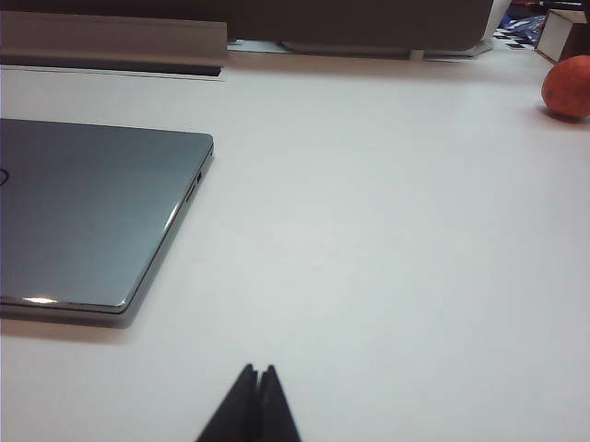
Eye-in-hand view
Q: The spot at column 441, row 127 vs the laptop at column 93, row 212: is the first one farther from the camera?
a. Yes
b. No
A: a
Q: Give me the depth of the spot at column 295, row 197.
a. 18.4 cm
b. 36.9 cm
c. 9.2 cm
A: b
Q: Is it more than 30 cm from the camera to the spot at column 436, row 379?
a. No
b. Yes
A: a
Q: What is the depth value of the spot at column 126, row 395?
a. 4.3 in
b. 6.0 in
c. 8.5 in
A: c
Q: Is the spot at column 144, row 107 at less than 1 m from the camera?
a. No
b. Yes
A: b
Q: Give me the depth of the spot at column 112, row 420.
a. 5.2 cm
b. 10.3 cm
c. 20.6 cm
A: c
